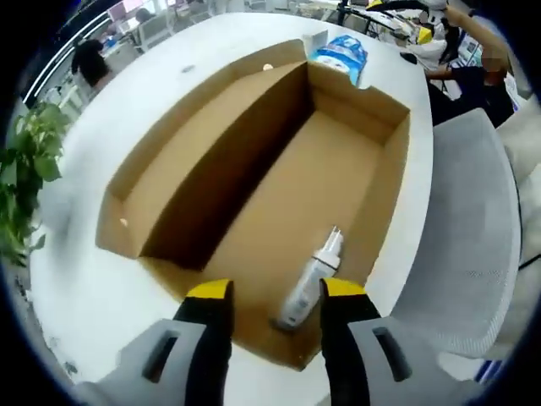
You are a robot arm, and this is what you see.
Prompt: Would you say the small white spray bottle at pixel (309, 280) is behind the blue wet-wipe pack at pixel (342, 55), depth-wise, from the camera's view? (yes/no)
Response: no

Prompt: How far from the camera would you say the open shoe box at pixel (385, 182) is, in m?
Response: The camera is 0.165 m from the open shoe box at pixel (385, 182).

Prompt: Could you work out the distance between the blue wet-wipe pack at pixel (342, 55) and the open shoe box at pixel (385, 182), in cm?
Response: approx 32.8 cm

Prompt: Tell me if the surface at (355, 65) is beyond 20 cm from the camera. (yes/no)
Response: yes

